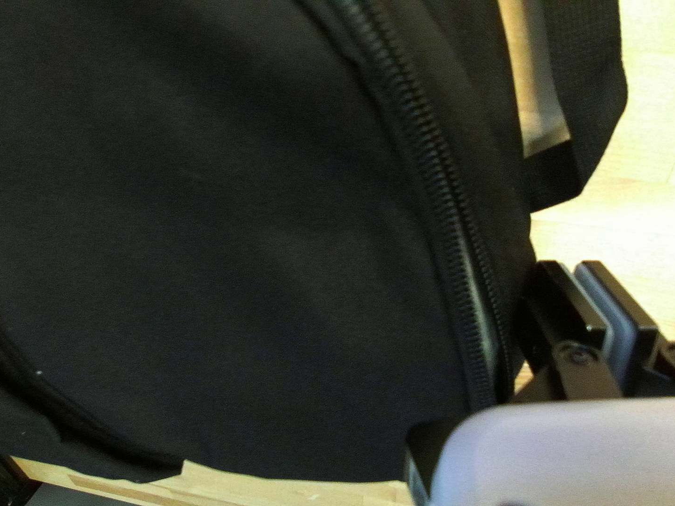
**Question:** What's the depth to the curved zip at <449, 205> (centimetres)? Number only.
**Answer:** 12.5

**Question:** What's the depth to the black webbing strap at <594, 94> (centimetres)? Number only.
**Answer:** 19.4

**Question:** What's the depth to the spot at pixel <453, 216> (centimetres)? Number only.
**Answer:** 12.6

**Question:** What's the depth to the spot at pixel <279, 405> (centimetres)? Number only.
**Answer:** 20.6

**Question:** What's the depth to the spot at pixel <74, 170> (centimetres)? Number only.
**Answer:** 17.3

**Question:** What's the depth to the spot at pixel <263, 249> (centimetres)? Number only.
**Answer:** 16.6

